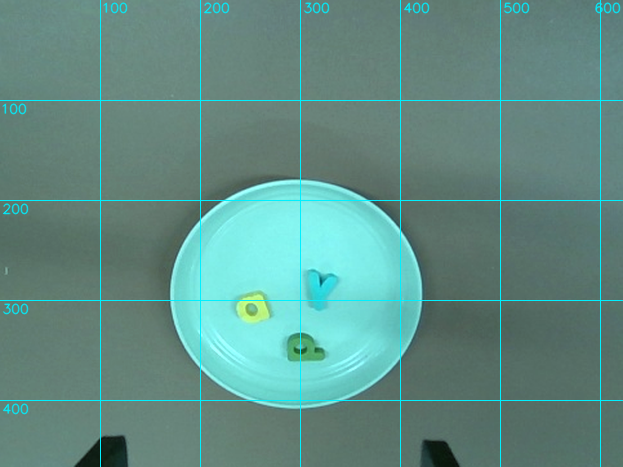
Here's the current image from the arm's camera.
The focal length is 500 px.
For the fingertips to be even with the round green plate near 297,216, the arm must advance two hundred thirty-two millimetres.
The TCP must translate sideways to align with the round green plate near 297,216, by two millimetres right.
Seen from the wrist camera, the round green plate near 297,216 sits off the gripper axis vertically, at seventy-four millimetres up.
